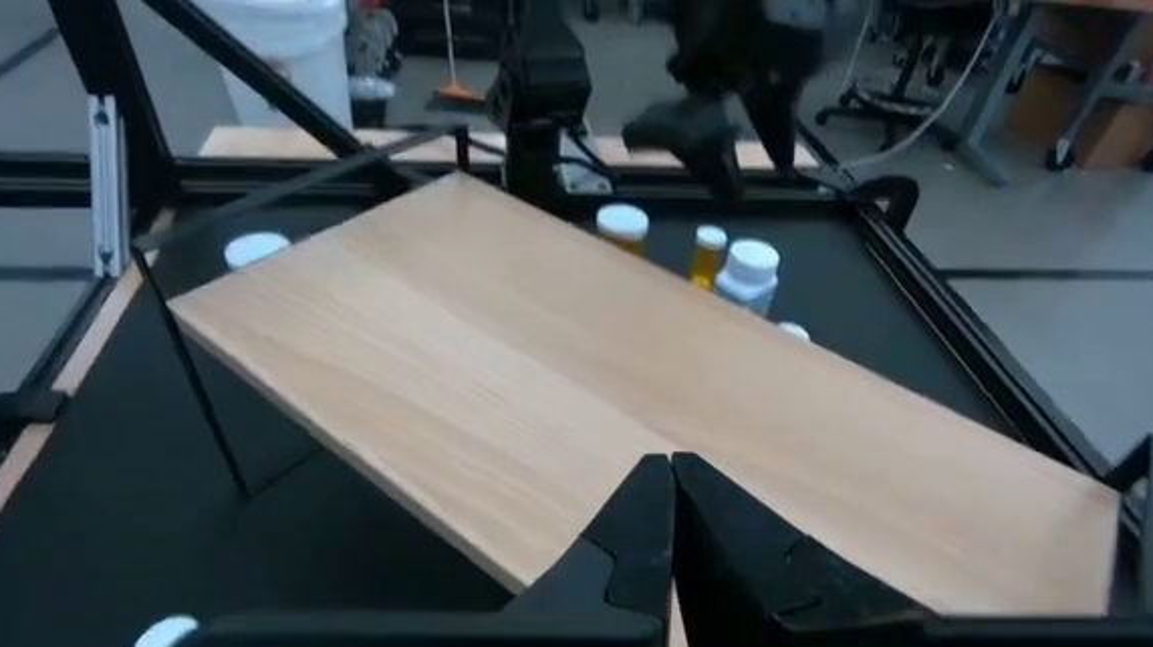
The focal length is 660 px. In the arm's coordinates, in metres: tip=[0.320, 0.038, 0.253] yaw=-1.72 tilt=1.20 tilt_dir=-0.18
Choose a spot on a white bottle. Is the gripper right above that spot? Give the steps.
White bottle: at (746, 281)
Spot straight below the gripper: below the image
Error right in the image ≈ 0.120 m
Error up in the image ≈ 0.362 m
Image right, in the arm's axes = (cos(yaw), sin(yaw)) = (cos(-1.72), sin(-1.72)) = (-0.149, -0.989)
Image up, in the arm's axes = (-sin(yaw), cos(yaw)) = (0.989, -0.149)
Move = error right × image right + error up × image up = 0.120 × (-0.149, -0.989) + 0.362 × (0.989, -0.149) = (0.340, -0.173) m
Target = tip + move = (0.320, 0.038) + (0.340, -0.173) = (0.660, -0.135) m
Length of the move = √(0.340² + (-0.173)²) = 0.381 m
Lined up (within 0.02 m)? 0.381 ≥ 0.02, so no
